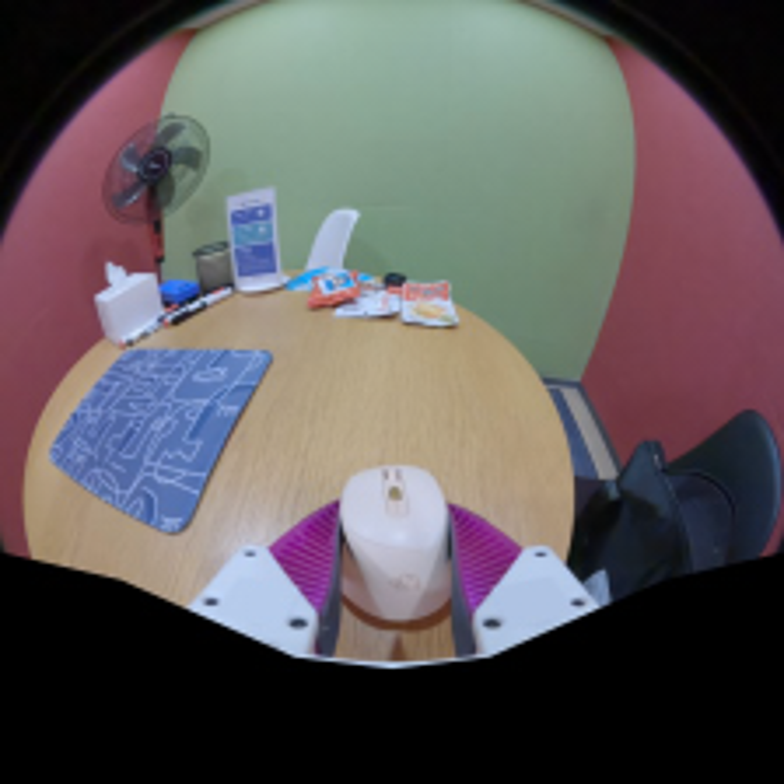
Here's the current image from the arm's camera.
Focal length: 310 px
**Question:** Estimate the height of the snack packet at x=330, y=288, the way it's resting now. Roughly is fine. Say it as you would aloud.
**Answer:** four centimetres

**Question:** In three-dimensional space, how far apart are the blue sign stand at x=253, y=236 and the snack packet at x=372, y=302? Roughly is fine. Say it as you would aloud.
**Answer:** twenty-six centimetres

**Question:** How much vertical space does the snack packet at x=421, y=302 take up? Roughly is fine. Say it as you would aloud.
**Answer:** two centimetres

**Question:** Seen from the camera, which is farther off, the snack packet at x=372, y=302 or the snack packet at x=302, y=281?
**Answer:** the snack packet at x=302, y=281

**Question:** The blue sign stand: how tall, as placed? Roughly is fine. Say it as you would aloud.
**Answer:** eighteen centimetres

